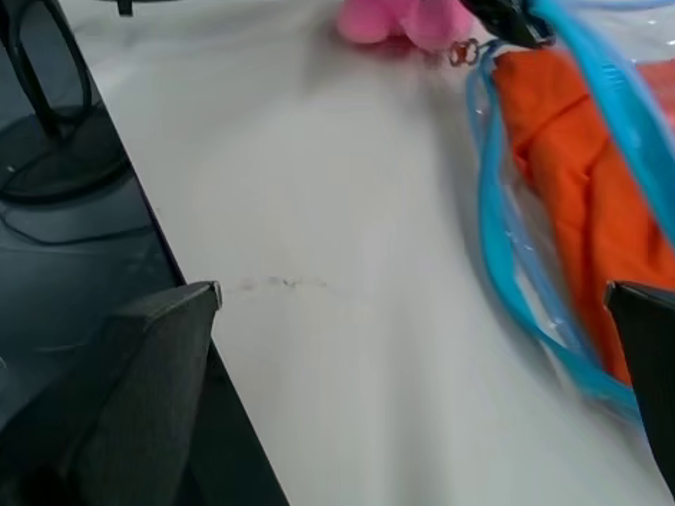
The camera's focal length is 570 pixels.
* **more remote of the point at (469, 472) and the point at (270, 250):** point at (270, 250)
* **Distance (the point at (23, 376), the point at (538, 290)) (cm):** 33.0
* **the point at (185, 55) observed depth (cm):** 35.9
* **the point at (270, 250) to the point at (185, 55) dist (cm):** 17.8
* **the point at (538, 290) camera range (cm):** 23.0
